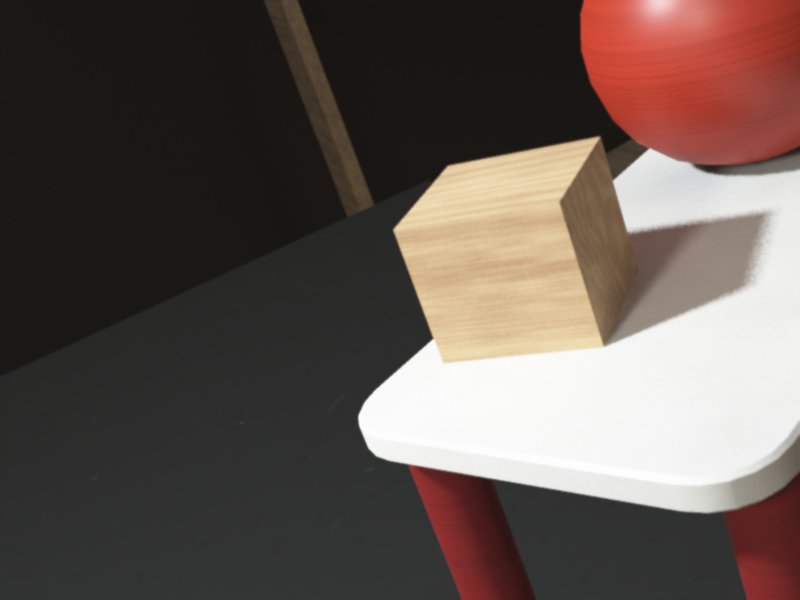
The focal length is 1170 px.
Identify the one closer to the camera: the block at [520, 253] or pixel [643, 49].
the block at [520, 253]
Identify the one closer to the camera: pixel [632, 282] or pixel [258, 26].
pixel [632, 282]
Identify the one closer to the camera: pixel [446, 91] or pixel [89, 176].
pixel [89, 176]
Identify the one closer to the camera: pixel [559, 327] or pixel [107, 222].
pixel [559, 327]
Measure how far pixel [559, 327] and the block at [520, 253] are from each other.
0.02 m
